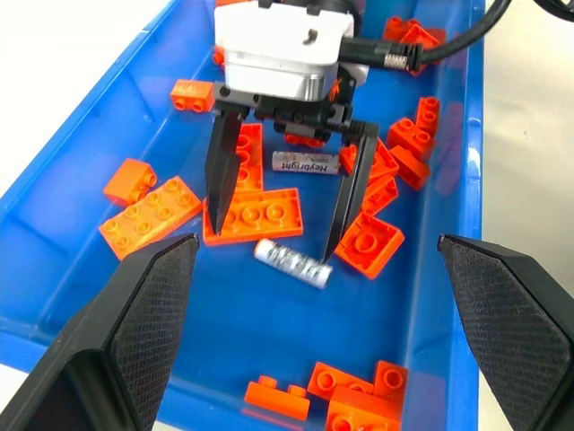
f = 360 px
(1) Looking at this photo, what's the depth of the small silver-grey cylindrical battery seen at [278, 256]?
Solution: 20.4 centimeters
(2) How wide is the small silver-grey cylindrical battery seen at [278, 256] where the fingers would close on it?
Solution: 1.3 centimeters
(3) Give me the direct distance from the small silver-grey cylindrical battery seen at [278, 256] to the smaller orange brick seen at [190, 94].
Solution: 14.9 centimeters
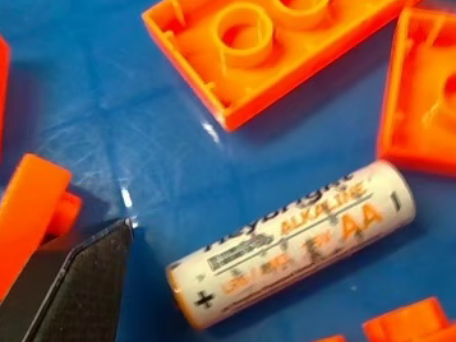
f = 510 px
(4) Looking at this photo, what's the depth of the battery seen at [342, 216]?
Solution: 9.8 centimeters
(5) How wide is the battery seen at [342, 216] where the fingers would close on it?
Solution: 1.4 centimeters
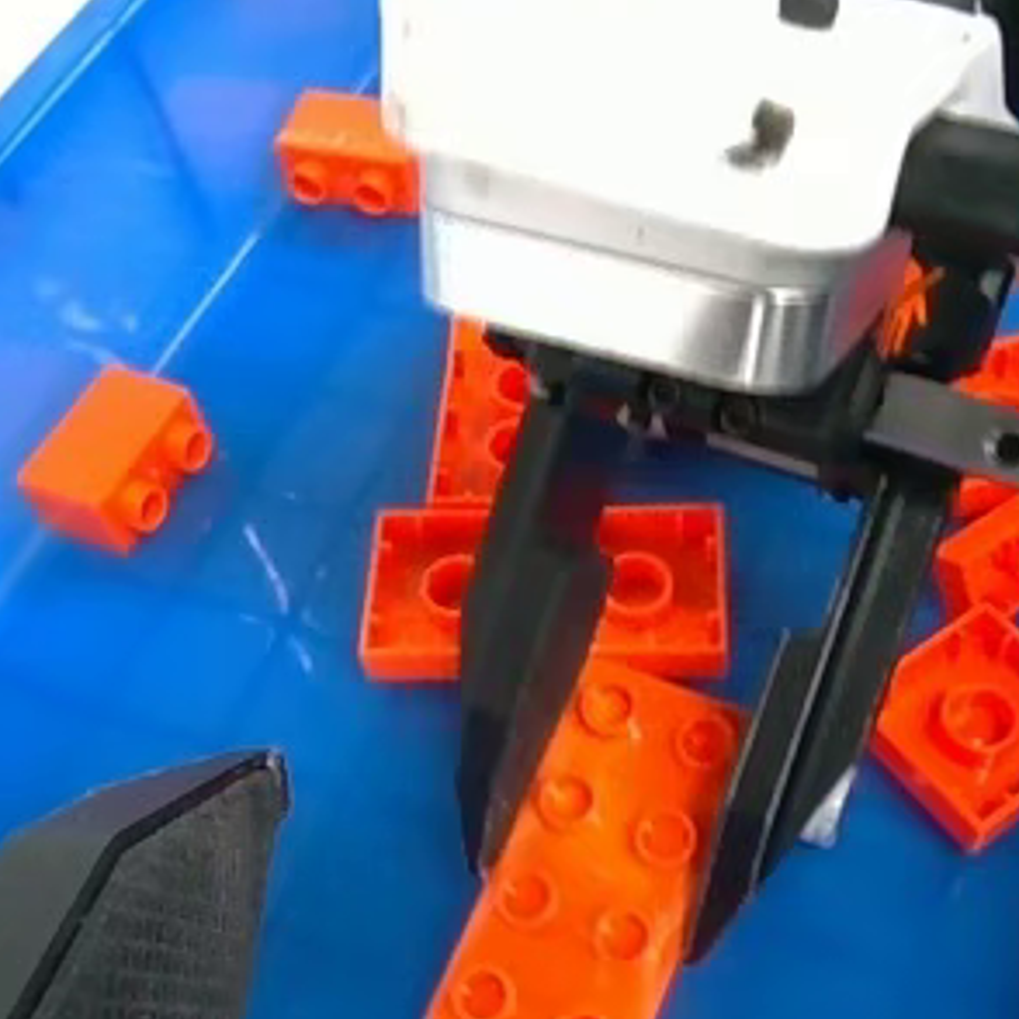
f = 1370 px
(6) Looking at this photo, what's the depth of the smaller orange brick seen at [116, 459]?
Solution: 23.7 centimeters
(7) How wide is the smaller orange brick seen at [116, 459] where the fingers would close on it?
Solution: 2.4 centimeters
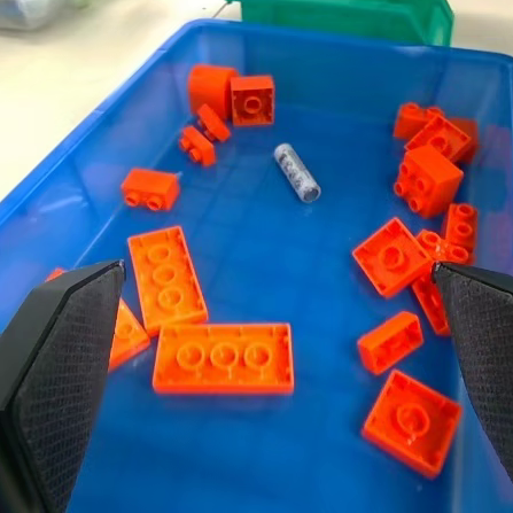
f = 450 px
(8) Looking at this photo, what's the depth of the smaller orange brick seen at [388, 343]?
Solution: 20.4 centimeters
